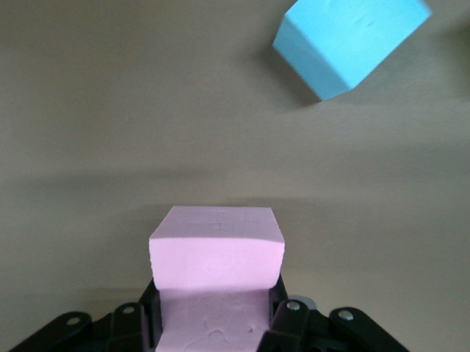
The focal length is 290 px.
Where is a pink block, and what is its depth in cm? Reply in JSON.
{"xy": [216, 256], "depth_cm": 12.3}
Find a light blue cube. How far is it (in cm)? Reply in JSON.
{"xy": [333, 40], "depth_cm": 16.2}
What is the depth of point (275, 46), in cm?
21.7
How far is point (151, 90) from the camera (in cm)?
22.7
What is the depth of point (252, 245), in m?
0.12
